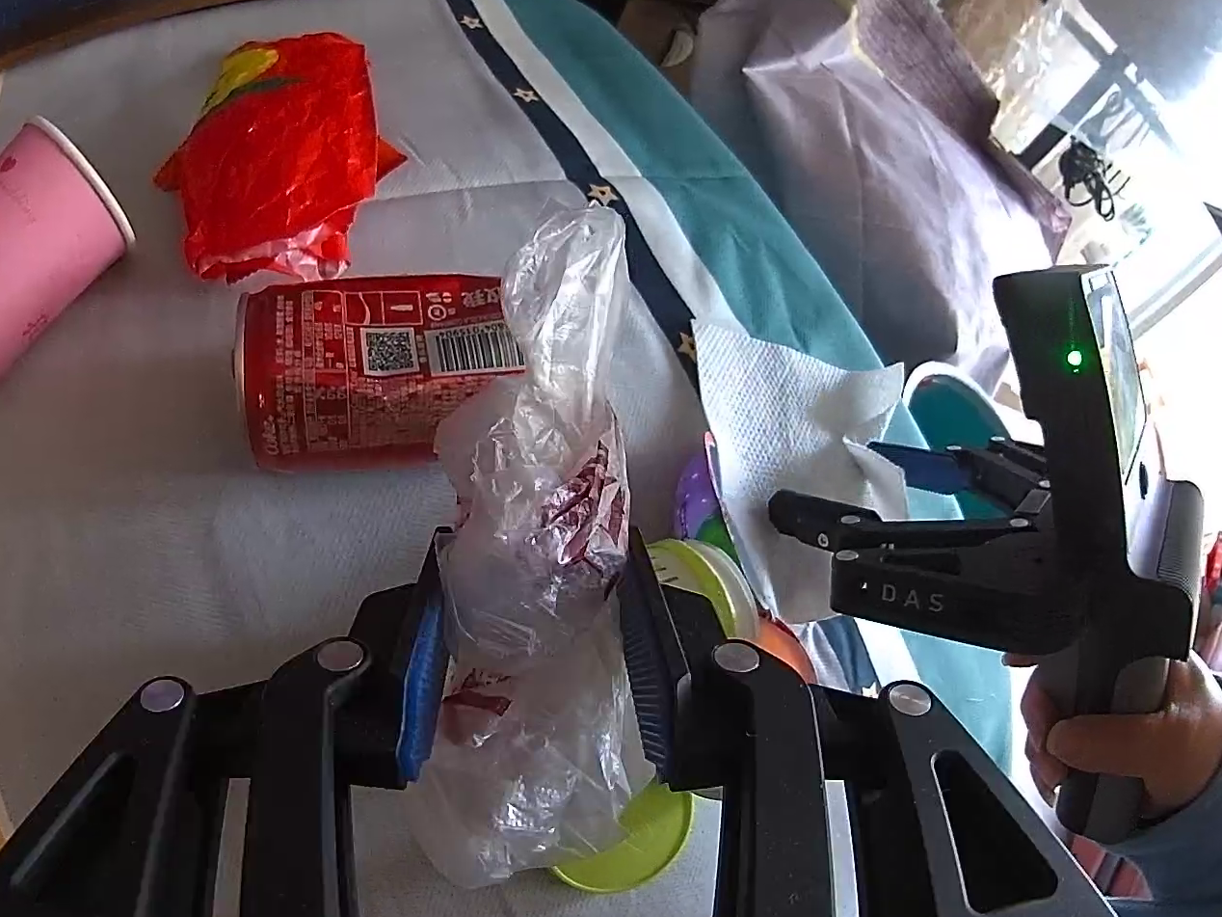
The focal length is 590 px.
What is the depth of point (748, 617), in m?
0.145
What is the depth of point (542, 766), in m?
0.093
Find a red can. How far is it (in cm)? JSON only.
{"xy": [348, 371], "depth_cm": 15.2}
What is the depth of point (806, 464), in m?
0.247
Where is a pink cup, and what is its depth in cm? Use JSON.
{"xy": [38, 228], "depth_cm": 13.8}
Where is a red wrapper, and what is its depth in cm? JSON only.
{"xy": [273, 172], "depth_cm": 18.1}
